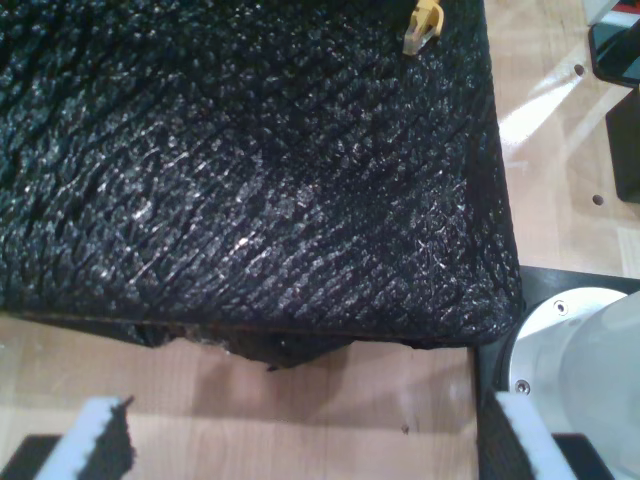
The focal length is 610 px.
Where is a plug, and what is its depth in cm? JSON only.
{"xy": [422, 28], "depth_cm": 29.4}
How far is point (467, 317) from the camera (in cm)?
24.8
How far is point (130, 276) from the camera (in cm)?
22.7
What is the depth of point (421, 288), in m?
0.25
